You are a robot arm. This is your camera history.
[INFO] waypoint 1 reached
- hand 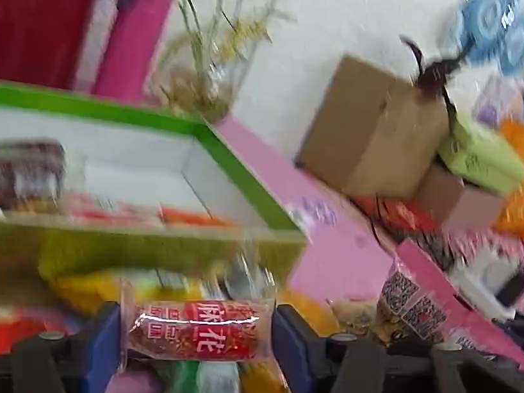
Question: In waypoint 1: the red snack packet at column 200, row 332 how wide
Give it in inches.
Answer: The red snack packet at column 200, row 332: about 0.7 in.

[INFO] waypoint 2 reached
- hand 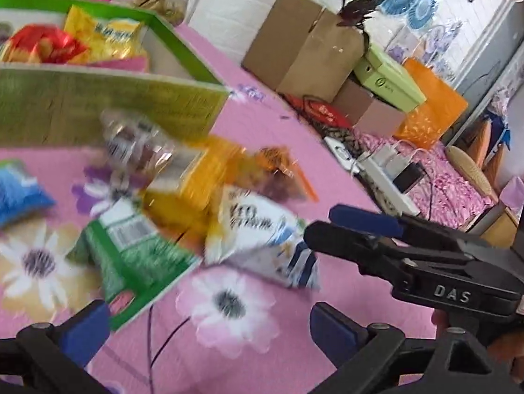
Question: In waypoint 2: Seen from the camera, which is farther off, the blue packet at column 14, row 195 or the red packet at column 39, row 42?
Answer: The red packet is deeper.

